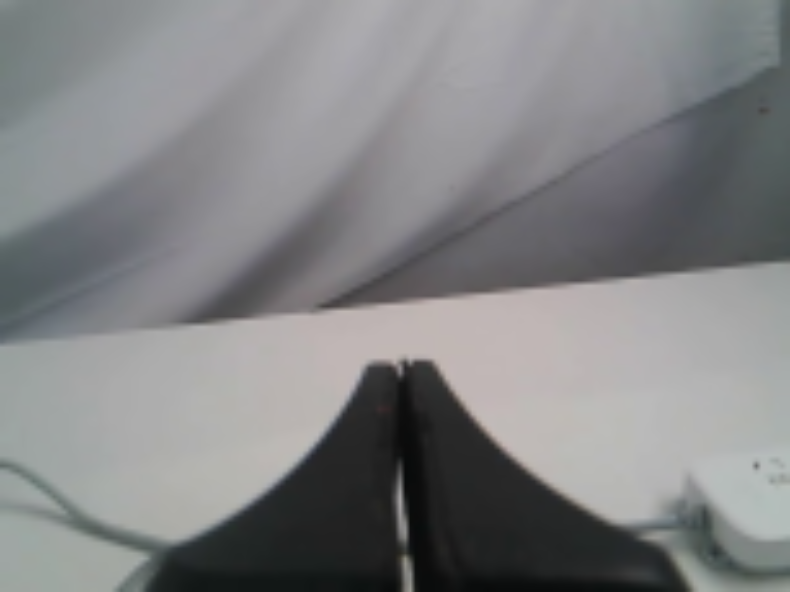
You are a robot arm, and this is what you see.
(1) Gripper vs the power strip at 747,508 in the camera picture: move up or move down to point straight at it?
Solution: In the picture, down.
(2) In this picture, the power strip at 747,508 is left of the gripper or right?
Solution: Should be right.
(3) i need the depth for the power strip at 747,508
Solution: I'd estimate 13.3 inches.
